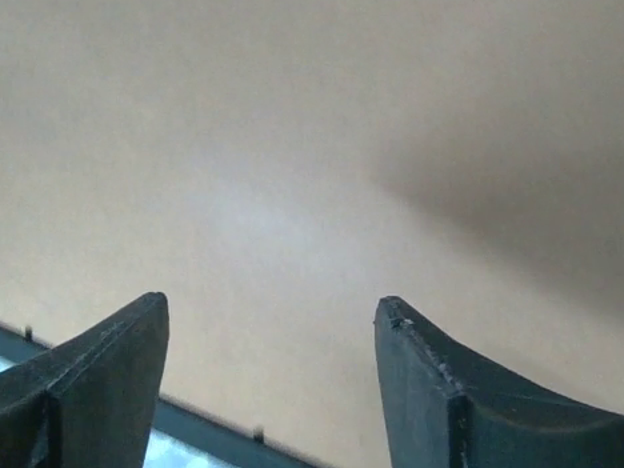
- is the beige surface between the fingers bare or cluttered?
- It's bare, with nothing sitting on it.
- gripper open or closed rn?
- Open
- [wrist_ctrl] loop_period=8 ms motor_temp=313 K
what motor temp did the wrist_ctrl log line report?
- 313 K
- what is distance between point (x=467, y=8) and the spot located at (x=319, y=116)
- 0.06 meters
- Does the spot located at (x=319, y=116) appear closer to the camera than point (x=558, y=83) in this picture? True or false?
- false
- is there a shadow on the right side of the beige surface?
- Yes, there is
